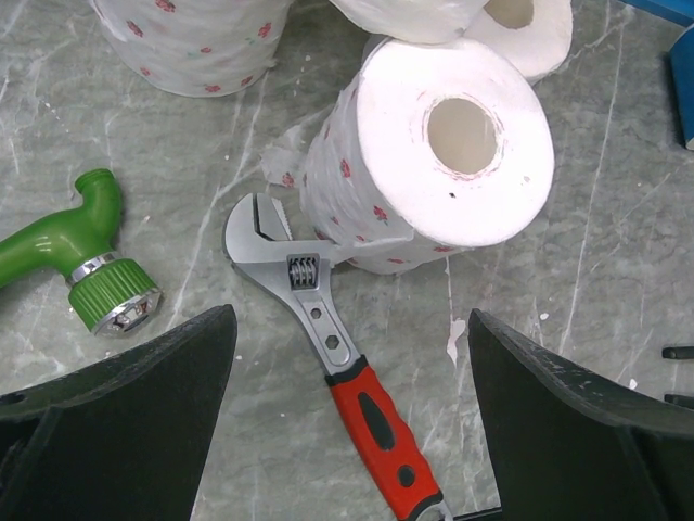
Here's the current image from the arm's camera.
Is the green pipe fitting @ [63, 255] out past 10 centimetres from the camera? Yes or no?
Yes

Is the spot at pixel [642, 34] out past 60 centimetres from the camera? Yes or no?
No

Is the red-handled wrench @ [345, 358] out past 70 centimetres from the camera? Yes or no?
No

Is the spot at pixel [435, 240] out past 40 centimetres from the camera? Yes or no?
No

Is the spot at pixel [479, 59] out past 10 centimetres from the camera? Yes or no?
Yes

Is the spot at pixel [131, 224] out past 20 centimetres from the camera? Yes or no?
Yes

